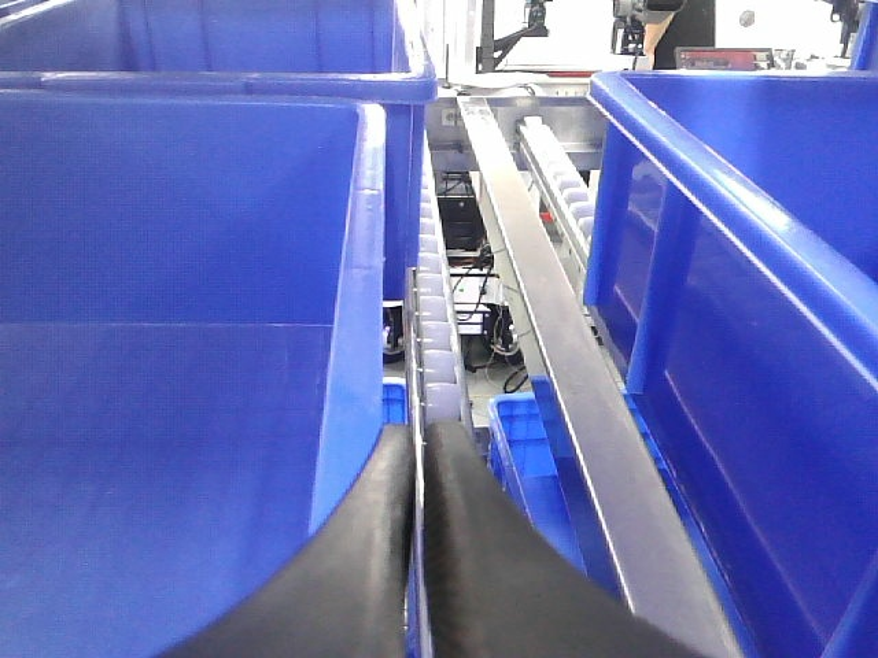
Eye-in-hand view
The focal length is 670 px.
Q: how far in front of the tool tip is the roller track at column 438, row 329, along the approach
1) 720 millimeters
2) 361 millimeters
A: 2
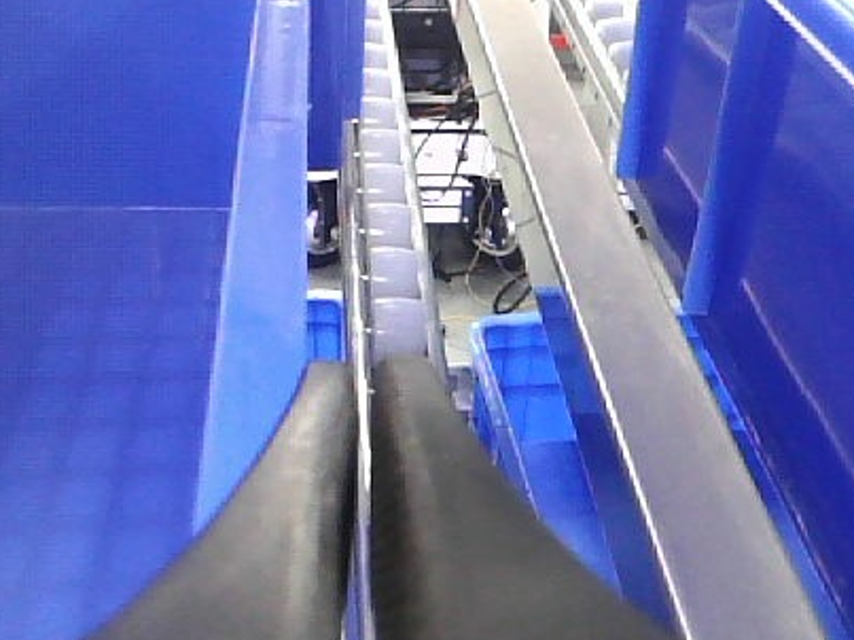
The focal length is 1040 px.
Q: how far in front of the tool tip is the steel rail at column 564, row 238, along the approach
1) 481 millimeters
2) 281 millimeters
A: 2
